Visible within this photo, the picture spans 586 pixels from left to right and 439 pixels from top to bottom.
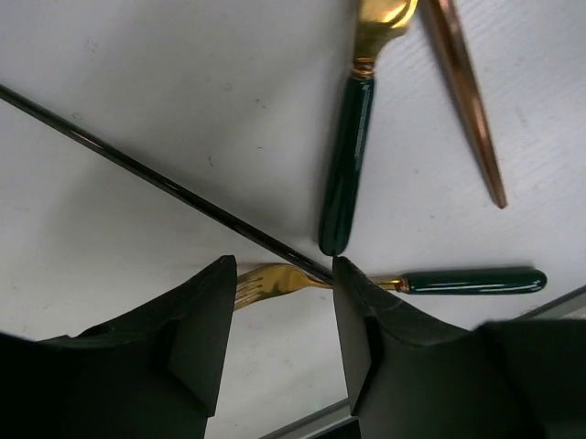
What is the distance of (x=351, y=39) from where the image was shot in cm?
11.2

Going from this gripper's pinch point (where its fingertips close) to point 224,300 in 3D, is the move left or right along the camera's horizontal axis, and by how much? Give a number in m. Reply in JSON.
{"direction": "left", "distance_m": 0.019}

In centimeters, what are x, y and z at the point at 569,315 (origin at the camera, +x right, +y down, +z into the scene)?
(18.5, 6.2, 23.9)

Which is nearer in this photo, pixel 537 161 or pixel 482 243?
pixel 537 161

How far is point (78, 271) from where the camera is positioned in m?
0.162

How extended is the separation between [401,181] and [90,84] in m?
0.119

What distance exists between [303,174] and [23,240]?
119 millimetres

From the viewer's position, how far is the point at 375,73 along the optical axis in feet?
0.393

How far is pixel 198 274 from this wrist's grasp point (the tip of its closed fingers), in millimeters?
41

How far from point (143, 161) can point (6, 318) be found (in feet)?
0.398

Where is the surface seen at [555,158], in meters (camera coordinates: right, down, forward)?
(0.112, -0.028, 0.153)

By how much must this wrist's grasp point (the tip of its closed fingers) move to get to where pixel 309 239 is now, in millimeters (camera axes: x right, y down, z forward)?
(12, -10, 16)

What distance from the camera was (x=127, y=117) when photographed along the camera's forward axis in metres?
0.120

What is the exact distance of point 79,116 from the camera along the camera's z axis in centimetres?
11.8

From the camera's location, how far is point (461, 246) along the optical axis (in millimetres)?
182

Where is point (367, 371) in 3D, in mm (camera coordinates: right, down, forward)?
(15, 31, 76)

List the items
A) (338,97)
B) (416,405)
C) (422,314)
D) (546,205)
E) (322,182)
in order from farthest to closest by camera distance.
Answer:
(546,205) > (322,182) > (338,97) > (422,314) > (416,405)

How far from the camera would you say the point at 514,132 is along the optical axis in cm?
14.2

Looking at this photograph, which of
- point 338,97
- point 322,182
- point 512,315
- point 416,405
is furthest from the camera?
point 512,315

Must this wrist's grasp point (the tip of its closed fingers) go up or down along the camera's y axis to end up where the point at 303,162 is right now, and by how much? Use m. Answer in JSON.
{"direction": "up", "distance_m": 0.040}

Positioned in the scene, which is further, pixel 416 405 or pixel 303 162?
pixel 303 162

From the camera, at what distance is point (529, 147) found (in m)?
0.147

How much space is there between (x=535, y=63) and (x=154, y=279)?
17.9 centimetres

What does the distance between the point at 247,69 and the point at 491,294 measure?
0.173 meters

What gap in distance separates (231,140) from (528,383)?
117mm

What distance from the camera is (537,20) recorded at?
0.115 meters

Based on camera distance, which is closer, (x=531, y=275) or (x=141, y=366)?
(x=141, y=366)
